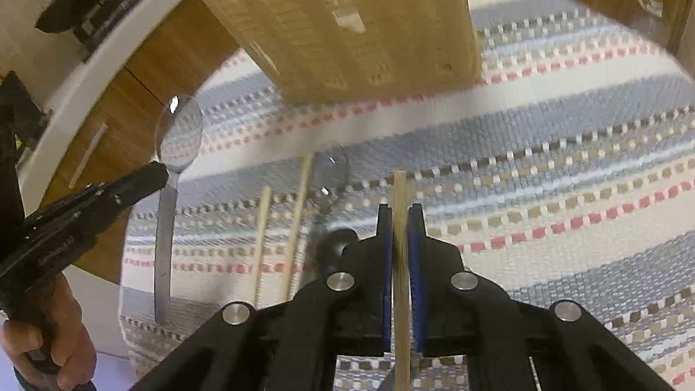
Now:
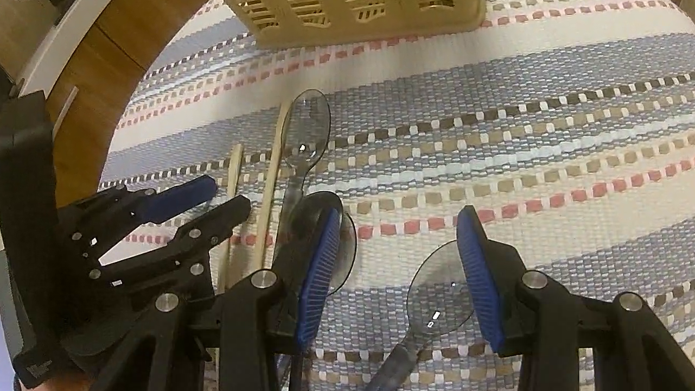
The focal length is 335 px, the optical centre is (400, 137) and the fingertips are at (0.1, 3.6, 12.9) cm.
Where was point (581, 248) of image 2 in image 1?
[560, 272]
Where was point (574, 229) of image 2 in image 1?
[554, 256]
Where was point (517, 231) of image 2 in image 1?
[504, 259]
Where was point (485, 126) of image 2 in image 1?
[478, 172]
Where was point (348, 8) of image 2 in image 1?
[361, 72]
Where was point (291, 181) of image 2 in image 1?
[315, 219]
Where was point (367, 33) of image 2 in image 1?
[378, 93]
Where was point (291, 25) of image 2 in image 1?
[313, 86]
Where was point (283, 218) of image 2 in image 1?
[307, 250]
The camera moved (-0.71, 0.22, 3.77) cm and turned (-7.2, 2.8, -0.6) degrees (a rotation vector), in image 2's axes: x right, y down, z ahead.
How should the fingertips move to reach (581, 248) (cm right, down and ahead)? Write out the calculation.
Same point in image 1: (560, 272)
Lens distortion: noticeable, but triangulation still works here
Without the rotation = (560, 272) rotated by (7.2, -2.8, 0.6) degrees = (533, 224)
Disparity in x = 533 - 581 = -48 px
Pixels from centre = 533 - 400 = 133 px
Depth = (focal length * move right - pixels from centre * move ahead) / disparity = (335 * (-0.71) - 133 * 3.77) / (-48) = (-237.85 - 501.41) / (-48) = -739.26 / (-48) = 15.4 cm
Right of the camera ~ 9.7 cm
Down from the camera ~ 6.0 cm
Offset = (right, down, depth) - fingertips = (9.7, 6.0, 15.4) - (0.1, 3.6, 12.9) = (9.6, 2.4, 2.5) cm
Between the fingers? no
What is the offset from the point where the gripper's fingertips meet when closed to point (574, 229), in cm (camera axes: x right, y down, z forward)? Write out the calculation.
Same point in image 1: (554, 256)
Lens distortion: noticeable, but triangulation still works here
Without the rotation = (554, 256) rotated by (7.2, -2.8, 0.6) degrees = (529, 210)
Disparity in x = 529 - 574 = -45 px
Pixels from centre = 529 - 400 = 129 px
Depth = (focal length * move right - pixels from centre * move ahead) / disparity = (335 * (-0.71) - 129 * 3.77) / (-45) = (-237.85 - 486.33) / (-45) = -724.18 / (-45) = 16.1 cm
Right of the camera ~ 9.5 cm
Down from the camera ~ 5.1 cm
Offset = (right, down, depth) - fingertips = (9.5, 5.1, 16.1) - (0.1, 3.6, 12.9) = (9.4, 1.5, 3.2) cm
Between the fingers? no
